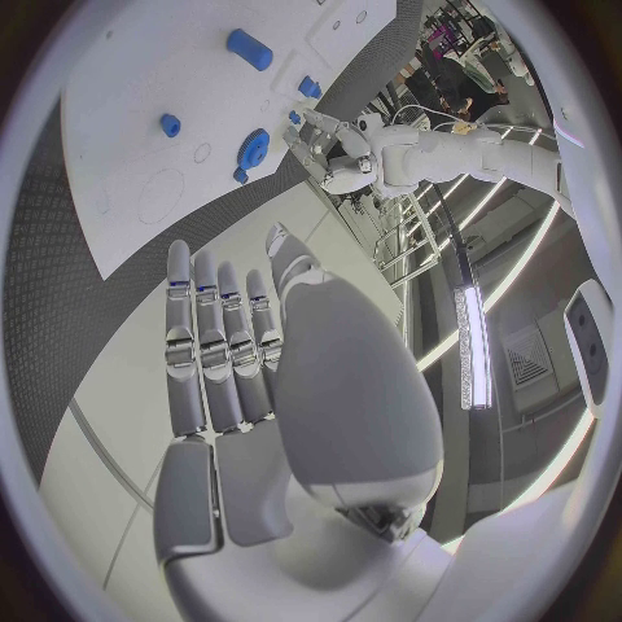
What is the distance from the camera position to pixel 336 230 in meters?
1.256

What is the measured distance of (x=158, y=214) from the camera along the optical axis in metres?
0.154

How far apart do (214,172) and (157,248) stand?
12.2 centimetres

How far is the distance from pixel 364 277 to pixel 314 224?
0.508 m

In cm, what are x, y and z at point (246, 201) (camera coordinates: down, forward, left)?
(-21.4, 38.4, 14.4)

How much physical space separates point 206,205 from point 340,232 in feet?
3.784

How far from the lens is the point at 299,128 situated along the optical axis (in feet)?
0.966

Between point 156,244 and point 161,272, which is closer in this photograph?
point 156,244

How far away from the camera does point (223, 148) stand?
0.178 meters

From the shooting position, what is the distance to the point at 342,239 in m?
1.266

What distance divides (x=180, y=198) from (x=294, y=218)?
41.12 inches

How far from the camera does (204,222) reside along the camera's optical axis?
277 millimetres

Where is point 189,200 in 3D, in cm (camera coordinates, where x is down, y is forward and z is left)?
(-12.4, 19.4, 16.2)

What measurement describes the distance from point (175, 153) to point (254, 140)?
0.127 m

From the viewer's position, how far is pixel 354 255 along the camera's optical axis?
50.68 inches

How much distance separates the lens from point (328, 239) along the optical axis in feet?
4.044

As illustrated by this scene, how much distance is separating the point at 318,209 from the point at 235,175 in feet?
3.646

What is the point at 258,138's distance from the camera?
0.206 m

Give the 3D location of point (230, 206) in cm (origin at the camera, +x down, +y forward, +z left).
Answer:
(-17.7, 32.8, 16.1)
